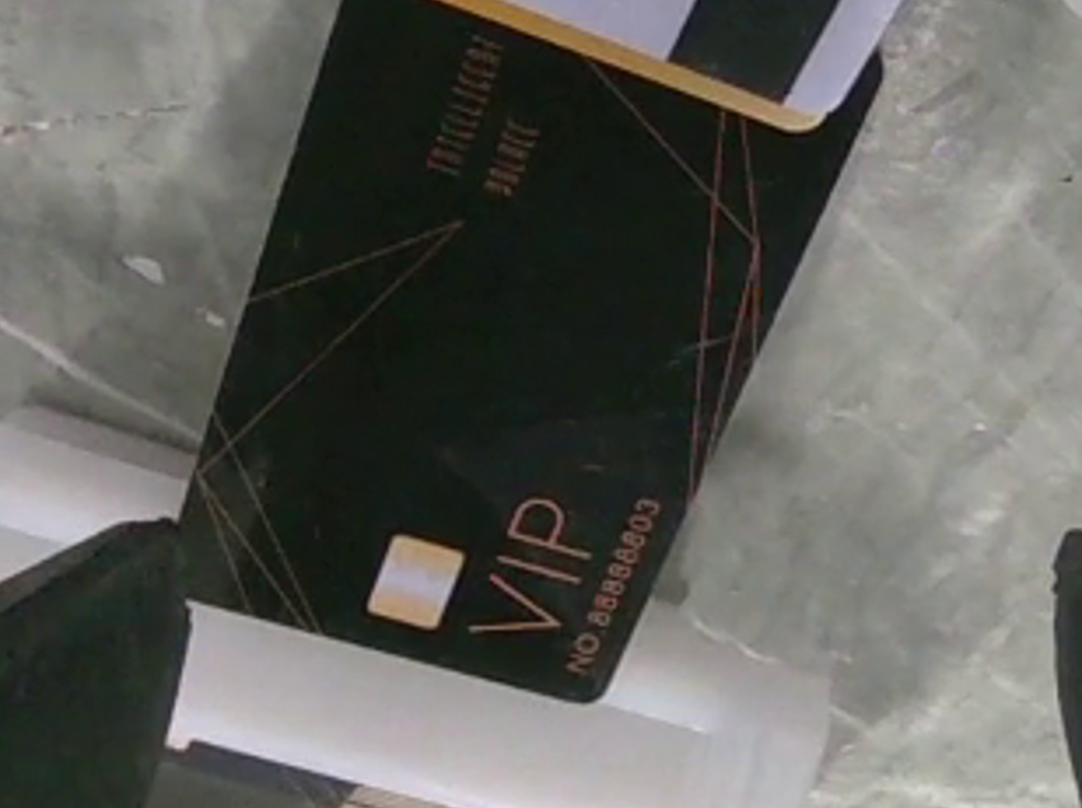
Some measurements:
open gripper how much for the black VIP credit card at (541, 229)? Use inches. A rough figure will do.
2 inches
